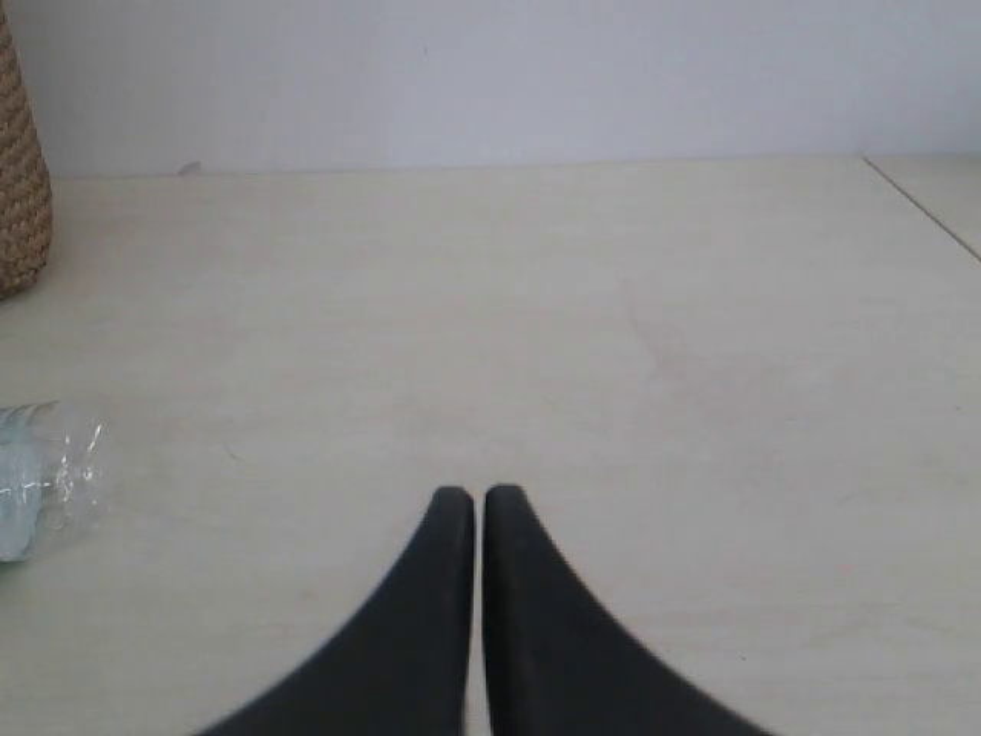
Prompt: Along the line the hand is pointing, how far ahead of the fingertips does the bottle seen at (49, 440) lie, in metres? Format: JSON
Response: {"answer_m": 0.242}

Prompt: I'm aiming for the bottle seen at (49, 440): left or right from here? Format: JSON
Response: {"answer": "left"}

